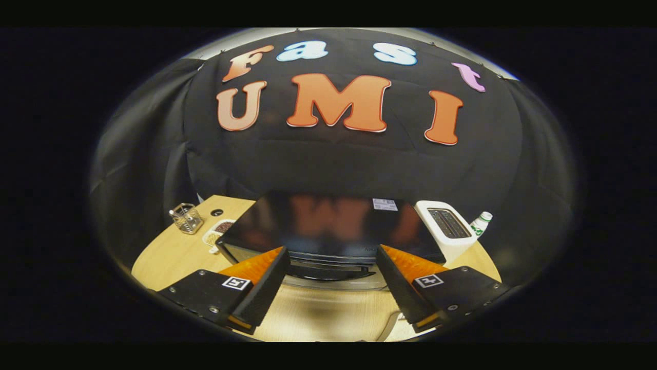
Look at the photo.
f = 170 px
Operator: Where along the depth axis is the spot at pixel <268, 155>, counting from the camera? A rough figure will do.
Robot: Approximately 63 cm.
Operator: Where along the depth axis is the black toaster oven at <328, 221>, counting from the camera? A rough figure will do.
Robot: Approximately 31 cm.
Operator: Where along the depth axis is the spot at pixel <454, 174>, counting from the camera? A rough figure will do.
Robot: Approximately 57 cm.
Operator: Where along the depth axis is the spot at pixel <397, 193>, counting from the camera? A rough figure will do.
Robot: Approximately 63 cm.
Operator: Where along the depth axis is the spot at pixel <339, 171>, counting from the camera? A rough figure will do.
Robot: Approximately 63 cm.
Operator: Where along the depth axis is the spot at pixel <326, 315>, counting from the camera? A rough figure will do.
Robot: Approximately 25 cm.
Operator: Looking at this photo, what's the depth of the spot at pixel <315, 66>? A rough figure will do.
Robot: 42 cm.
